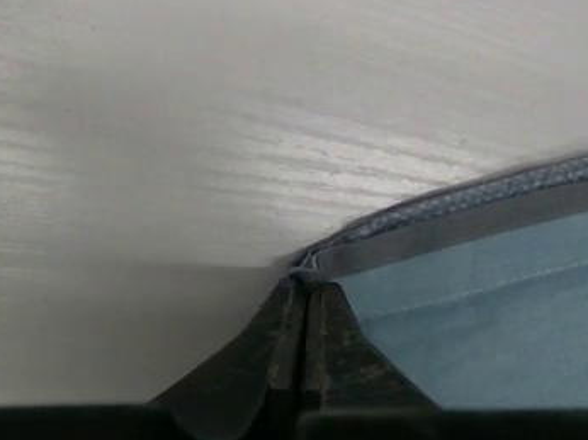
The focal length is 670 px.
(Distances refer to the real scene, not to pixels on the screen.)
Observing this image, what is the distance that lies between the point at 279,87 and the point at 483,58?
0.047 meters

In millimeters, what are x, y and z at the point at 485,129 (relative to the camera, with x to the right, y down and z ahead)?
(44, -20, 149)

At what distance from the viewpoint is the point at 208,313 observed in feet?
0.453

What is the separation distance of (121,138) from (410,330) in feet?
0.236

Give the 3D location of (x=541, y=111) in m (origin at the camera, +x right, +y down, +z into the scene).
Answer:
(0.058, -0.025, 0.151)

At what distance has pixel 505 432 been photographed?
0.033m

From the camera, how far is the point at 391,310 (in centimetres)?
14.3

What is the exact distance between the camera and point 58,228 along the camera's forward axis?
0.130 m

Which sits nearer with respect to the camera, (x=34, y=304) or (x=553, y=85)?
(x=34, y=304)

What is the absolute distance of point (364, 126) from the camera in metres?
0.142

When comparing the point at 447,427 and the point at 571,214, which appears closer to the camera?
the point at 447,427

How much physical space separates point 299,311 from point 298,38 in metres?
0.056

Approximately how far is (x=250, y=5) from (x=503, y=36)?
58 mm

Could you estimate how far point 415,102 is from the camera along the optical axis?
144 millimetres

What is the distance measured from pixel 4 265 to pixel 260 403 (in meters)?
0.070

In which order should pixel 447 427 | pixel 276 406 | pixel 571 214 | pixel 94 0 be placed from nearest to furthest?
pixel 447 427 → pixel 276 406 → pixel 94 0 → pixel 571 214

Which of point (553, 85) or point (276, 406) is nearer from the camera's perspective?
point (276, 406)

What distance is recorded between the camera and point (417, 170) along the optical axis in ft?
0.479

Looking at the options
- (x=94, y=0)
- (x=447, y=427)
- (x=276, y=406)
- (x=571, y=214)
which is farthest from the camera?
(x=571, y=214)

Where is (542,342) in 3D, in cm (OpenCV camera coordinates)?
(5.8, 2.8, 15.0)

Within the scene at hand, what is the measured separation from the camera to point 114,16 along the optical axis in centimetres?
12.8

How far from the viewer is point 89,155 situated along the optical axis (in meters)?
0.130

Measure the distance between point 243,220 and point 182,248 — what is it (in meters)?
0.014
